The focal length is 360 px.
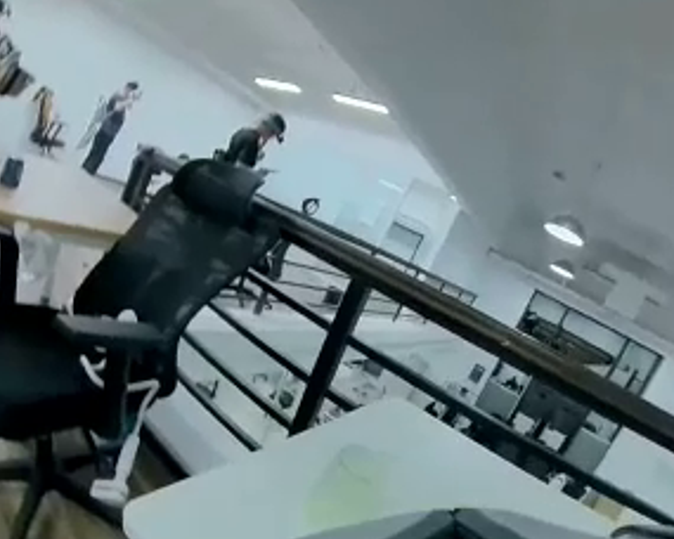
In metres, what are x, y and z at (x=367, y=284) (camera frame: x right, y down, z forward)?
(0.083, 0.041, 0.999)

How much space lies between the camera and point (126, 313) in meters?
1.037

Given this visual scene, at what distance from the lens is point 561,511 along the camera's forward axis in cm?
47.1

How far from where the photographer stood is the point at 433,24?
8.262ft

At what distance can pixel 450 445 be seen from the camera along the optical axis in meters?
0.610

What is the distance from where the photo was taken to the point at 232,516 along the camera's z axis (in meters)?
0.314

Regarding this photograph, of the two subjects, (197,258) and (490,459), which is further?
(197,258)

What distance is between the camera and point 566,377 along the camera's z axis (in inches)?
25.75

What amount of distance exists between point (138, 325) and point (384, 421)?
1.794 feet

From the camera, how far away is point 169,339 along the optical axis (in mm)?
987

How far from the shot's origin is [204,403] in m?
1.369

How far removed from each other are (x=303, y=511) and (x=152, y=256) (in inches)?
39.27

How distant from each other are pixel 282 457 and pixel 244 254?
753 mm

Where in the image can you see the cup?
(341, 492)

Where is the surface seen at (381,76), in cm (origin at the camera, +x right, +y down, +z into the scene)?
(29.9, -162.1, 292.8)

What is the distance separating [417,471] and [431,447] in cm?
10.0
